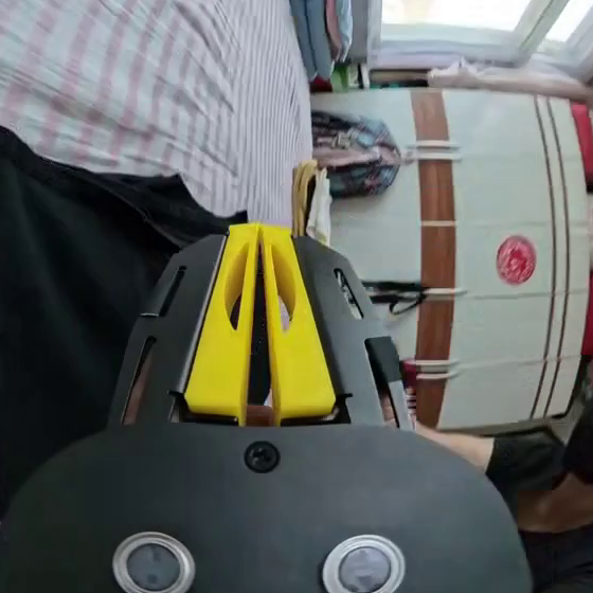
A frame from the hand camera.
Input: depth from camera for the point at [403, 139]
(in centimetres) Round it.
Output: 181 centimetres
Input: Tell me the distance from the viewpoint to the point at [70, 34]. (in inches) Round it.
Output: 5 inches
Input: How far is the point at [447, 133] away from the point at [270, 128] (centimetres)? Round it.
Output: 171 centimetres
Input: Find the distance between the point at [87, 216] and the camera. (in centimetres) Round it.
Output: 19 centimetres
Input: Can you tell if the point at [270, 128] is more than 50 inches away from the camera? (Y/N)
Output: N
